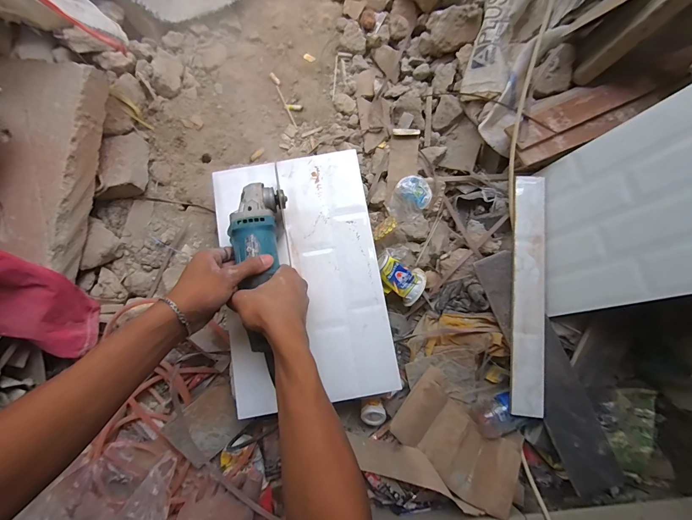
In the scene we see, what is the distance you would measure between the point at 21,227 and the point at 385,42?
2.390ft

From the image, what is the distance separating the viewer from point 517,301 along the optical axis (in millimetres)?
538

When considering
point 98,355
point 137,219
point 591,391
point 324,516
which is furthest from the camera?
point 137,219

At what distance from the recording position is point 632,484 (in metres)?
0.58

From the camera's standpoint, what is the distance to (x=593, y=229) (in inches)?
19.06

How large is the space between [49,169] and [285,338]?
43.5 centimetres

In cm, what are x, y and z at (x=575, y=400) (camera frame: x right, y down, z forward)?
(36.4, 22.2, 51.3)

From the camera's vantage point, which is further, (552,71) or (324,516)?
(552,71)

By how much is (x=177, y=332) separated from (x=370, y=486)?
404mm

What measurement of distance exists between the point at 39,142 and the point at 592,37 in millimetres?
883

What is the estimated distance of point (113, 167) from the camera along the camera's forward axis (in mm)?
569

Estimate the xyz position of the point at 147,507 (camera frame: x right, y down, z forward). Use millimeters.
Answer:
(-300, 373, 489)

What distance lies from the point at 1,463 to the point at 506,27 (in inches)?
33.82

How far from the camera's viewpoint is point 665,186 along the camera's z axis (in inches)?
16.05

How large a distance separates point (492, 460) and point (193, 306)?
0.51m

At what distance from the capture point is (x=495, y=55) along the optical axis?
555mm

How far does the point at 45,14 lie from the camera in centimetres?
45.1

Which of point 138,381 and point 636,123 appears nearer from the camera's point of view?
point 138,381

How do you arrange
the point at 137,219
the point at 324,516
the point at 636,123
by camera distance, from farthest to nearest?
the point at 137,219 → the point at 636,123 → the point at 324,516

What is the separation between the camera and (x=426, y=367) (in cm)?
56.3

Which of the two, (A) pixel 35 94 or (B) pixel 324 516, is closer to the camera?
(B) pixel 324 516

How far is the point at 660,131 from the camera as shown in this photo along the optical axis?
1.364ft

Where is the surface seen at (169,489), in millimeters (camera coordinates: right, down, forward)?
(-288, 375, 528)
